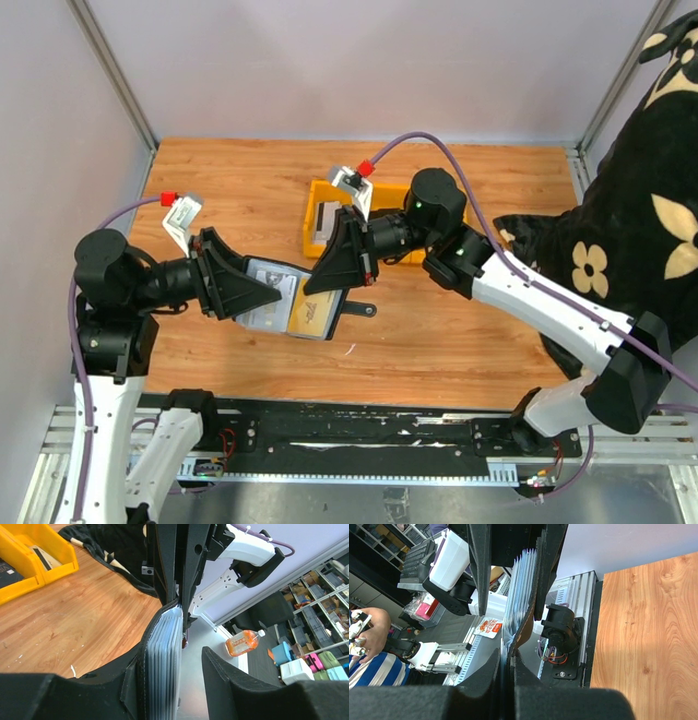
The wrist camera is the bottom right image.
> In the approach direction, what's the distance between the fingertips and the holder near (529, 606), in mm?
16 millimeters
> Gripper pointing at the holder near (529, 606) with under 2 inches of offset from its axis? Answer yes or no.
Yes
